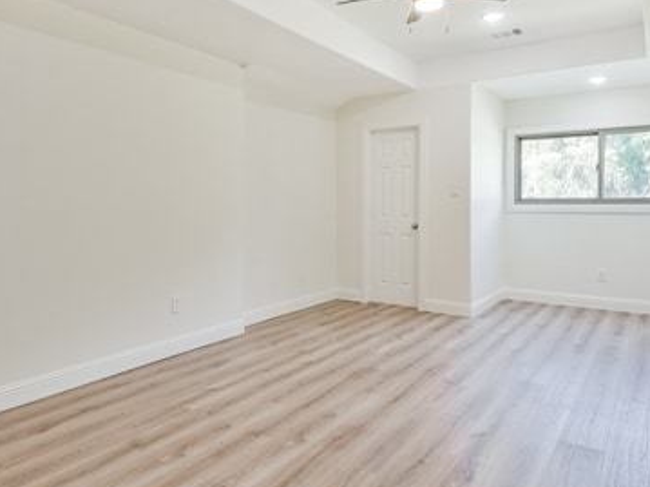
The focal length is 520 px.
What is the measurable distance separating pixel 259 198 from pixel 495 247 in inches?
111

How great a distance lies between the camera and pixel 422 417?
2.99 metres

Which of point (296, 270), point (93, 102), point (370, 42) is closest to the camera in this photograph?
point (93, 102)

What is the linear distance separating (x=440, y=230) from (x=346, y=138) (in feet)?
5.17

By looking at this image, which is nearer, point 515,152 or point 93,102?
point 93,102

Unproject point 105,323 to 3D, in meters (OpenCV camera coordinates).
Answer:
(-1.51, 0.54, 3.44)

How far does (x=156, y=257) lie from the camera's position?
3796mm

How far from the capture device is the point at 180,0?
2.93 meters

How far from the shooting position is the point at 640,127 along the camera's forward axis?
566cm

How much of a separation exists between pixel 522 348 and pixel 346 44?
2874mm

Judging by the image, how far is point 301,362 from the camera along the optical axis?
388 cm

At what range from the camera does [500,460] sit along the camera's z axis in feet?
8.36

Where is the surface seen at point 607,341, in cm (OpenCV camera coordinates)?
(236, 81, 467)

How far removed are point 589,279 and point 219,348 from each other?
4158 mm

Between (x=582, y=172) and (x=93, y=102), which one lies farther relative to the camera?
(x=582, y=172)

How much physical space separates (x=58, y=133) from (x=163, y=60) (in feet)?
3.43

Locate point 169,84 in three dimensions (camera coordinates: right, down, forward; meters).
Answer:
(-1.20, -1.22, 3.77)

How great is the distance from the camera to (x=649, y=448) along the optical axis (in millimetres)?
2726

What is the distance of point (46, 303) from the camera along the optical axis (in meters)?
3.08

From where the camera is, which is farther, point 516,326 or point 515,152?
point 515,152

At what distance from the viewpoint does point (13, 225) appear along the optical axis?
287 cm

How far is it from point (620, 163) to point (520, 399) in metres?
3.70

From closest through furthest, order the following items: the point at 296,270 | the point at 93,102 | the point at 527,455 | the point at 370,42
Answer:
the point at 527,455, the point at 93,102, the point at 370,42, the point at 296,270
